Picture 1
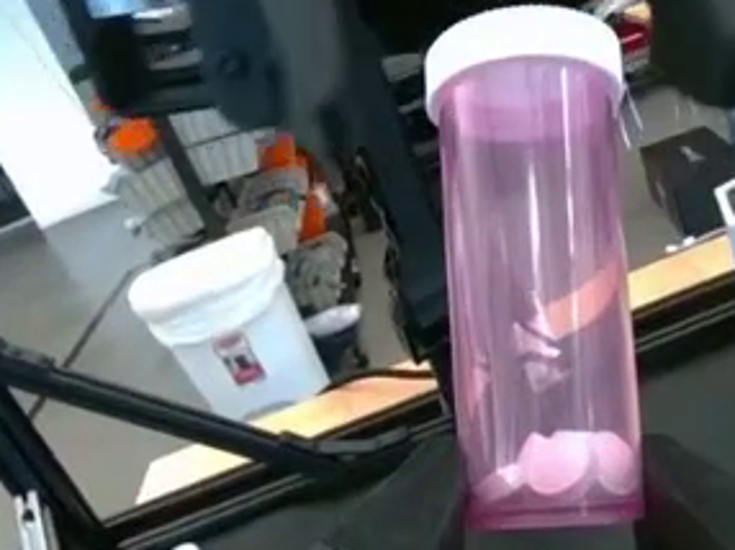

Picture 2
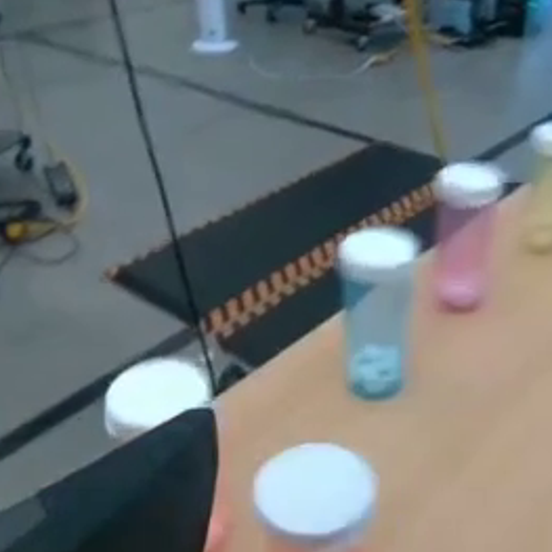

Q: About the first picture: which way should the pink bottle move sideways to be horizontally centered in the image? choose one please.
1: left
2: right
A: 1
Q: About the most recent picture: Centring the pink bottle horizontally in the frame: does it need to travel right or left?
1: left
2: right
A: 1
